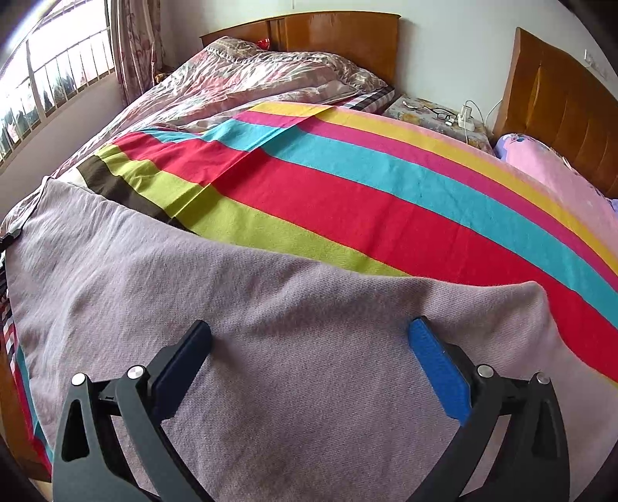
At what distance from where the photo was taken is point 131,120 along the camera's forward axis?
869 millimetres

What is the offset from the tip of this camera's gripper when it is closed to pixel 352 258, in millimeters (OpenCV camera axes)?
(26, -34, 22)

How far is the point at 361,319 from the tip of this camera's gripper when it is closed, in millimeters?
30

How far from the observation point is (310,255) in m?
0.154

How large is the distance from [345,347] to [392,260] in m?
0.069

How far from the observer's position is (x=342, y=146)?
9.21 inches

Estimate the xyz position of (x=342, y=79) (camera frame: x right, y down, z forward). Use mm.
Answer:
(154, -845, 918)

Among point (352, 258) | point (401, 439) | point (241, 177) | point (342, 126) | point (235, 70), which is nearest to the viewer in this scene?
point (401, 439)

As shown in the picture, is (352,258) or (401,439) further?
(352,258)

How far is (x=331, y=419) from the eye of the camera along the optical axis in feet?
0.290

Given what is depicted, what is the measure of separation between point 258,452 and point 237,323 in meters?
0.066

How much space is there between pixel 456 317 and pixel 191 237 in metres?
0.160

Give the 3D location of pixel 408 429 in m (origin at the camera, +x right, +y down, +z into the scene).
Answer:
(0.045, 0.080, 0.081)

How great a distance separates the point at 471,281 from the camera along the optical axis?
5.32 inches

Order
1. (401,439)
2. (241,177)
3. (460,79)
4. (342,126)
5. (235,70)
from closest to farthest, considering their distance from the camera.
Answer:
1. (401,439)
2. (241,177)
3. (342,126)
4. (460,79)
5. (235,70)

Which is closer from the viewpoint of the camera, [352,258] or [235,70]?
[352,258]

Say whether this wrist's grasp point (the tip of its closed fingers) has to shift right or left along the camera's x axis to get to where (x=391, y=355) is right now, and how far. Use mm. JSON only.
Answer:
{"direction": "right", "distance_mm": 38}

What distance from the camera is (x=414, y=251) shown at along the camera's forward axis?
15.2 centimetres

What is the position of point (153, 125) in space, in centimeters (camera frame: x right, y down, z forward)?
(-47.7, -39.6, 53.2)

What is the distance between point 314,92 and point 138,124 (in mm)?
879

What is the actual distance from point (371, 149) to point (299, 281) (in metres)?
0.180

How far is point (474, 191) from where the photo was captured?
189mm

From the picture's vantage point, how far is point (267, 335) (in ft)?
0.358

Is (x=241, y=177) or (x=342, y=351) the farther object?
(x=241, y=177)

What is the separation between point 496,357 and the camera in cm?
8.8

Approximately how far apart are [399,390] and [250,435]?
72 millimetres

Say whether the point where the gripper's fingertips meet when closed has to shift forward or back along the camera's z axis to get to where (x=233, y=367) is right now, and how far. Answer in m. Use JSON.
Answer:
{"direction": "back", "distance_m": 0.028}
